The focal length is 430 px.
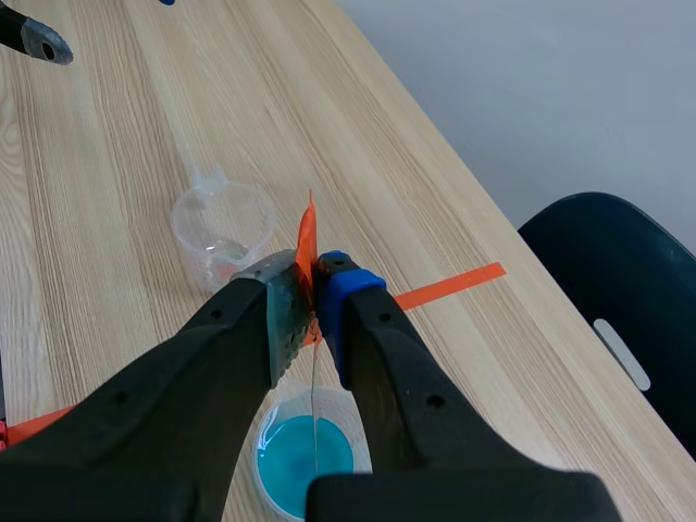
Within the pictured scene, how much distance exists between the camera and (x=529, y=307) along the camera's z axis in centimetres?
52.7

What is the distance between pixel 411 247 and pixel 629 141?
0.723 m

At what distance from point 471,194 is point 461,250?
0.109 meters

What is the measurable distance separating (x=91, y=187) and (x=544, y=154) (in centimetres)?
95.8

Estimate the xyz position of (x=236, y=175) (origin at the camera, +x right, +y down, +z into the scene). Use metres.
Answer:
(-0.149, -0.106, 0.540)

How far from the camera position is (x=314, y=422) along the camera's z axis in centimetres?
37.5

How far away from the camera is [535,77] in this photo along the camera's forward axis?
0.894 metres

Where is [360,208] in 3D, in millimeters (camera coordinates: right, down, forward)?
(8, -66, 556)

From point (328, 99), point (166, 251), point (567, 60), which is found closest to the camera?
point (166, 251)

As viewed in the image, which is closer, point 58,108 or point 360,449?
point 360,449

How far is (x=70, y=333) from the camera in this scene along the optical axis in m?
0.390

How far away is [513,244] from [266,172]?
345 millimetres

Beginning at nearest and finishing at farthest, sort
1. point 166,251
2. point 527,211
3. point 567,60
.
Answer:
point 166,251, point 567,60, point 527,211

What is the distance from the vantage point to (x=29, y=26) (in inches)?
10.54

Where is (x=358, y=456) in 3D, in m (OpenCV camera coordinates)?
(0.004, 0.177, 0.381)

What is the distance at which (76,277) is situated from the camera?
42.0 cm

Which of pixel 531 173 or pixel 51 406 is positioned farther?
pixel 531 173

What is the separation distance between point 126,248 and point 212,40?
41.6 cm

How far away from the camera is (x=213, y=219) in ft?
1.626

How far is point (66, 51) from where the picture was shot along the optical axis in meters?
0.284

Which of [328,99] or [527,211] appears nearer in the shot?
[328,99]

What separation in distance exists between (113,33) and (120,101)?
162 millimetres

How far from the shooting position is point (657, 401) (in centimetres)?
54.5
